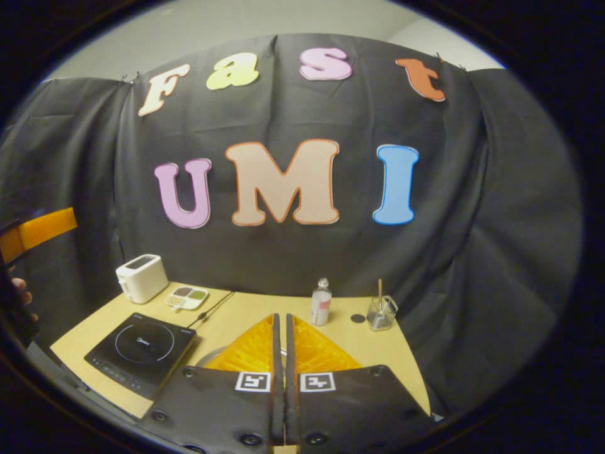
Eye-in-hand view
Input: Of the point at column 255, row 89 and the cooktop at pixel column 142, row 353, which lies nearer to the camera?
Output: The cooktop at pixel column 142, row 353, it seems.
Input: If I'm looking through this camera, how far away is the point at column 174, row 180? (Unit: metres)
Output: Maybe 0.650 m.
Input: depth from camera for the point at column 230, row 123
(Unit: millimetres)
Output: Estimated at 581 mm.
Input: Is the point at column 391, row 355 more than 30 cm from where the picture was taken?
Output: yes
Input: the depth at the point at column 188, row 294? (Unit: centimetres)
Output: Estimated at 70.0 cm.
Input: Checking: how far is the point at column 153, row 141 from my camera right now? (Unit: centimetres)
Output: It's roughly 60.0 cm from the lens.
